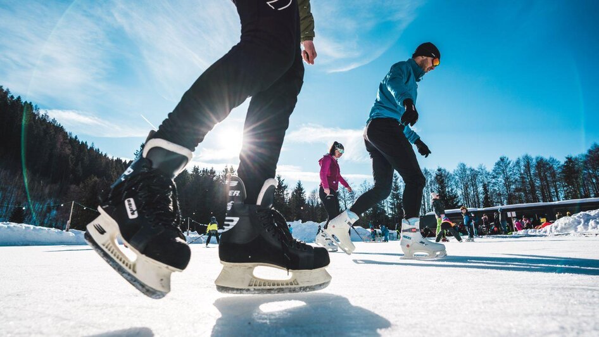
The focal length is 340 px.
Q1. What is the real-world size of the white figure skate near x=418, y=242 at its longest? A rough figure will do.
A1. 29 cm

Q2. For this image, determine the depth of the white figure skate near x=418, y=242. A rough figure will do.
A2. 198 cm

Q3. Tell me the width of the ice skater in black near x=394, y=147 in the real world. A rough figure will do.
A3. 44 cm

